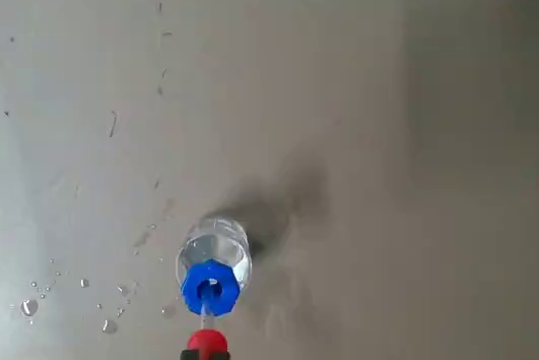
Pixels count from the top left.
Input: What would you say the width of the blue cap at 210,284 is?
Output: approximately 3.3 cm
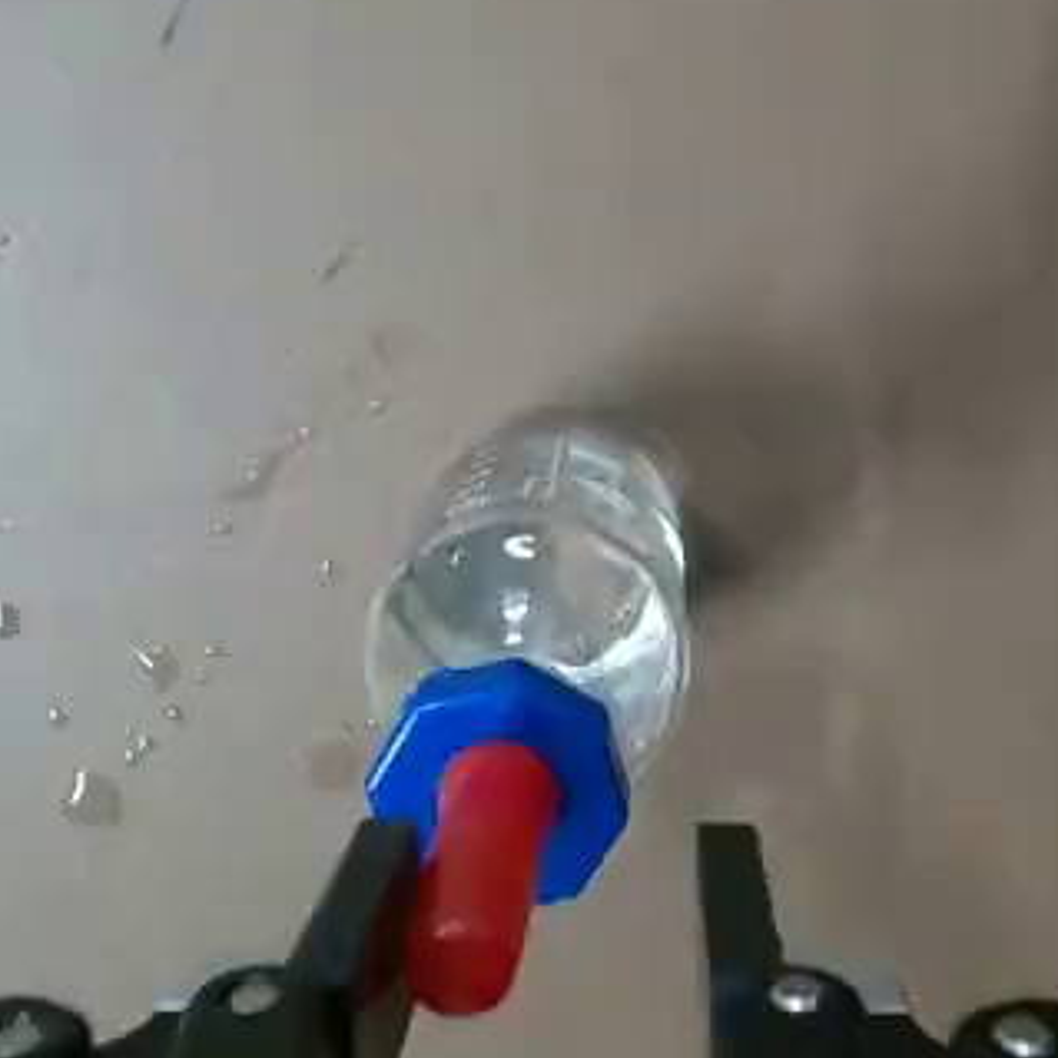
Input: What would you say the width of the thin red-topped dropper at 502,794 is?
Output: approximately 1.3 cm
